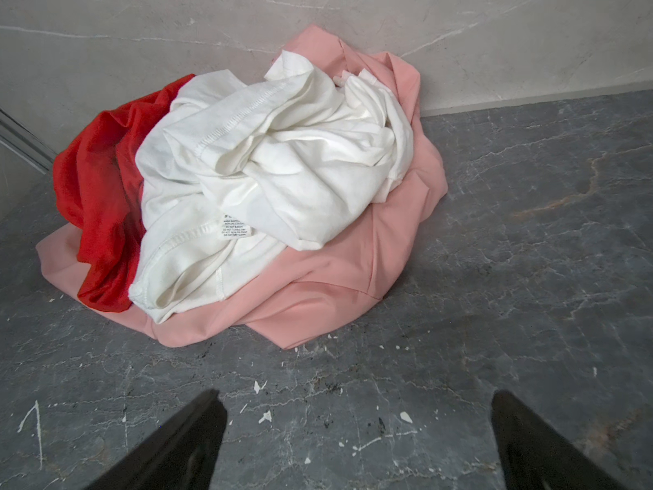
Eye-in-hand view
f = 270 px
Is the cloth located at x=97, y=181 located at a straight-line distance greater than 140 mm from the gripper's fingertips? yes
Does moving the gripper forward 70 mm result in the fingertips passing the salmon-pink garment located at x=315, y=288? no
To put the salmon-pink garment located at x=315, y=288 where the cloth located at x=97, y=181 is, should it go right or left in the photo? left
Horizontally in the image, which side of the white garment located at x=282, y=152 is the gripper on? right
Compared with the white garment located at x=282, y=152, is the salmon-pink garment located at x=315, y=288 down or up in the picture? down
